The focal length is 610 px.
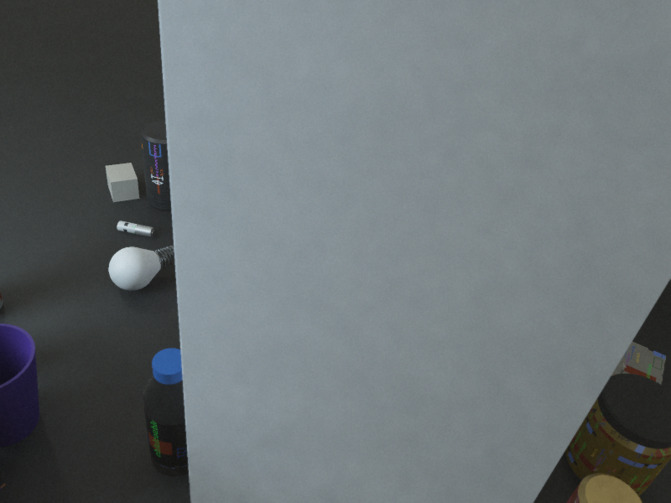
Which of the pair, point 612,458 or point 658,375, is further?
point 658,375

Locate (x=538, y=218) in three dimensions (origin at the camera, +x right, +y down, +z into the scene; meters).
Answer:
(0.090, -0.015, 0.269)

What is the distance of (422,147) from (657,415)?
0.470 meters

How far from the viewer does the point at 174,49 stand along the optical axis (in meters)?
0.270

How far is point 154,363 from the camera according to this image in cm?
52.1

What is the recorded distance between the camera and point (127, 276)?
74.9 cm

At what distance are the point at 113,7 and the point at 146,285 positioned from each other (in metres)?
1.110

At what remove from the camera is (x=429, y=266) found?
0.986 feet

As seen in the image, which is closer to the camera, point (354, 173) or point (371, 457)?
point (354, 173)

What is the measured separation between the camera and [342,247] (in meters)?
0.309

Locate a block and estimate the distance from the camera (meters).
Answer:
(122, 182), 0.914 meters

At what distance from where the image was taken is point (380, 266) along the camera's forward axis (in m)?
0.309

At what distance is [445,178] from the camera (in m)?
0.270

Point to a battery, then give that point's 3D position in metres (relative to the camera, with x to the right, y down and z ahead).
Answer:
(135, 229), at (-0.286, -0.032, 0.865)

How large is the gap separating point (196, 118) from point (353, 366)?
168mm

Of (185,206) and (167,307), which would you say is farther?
(167,307)

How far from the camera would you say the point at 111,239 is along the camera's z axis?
85.9cm

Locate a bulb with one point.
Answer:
[138, 266]

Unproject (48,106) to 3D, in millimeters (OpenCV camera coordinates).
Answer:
(-538, -271, 1135)

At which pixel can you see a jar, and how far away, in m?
(625, 432), 0.576 m

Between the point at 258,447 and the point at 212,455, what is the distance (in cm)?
4.7
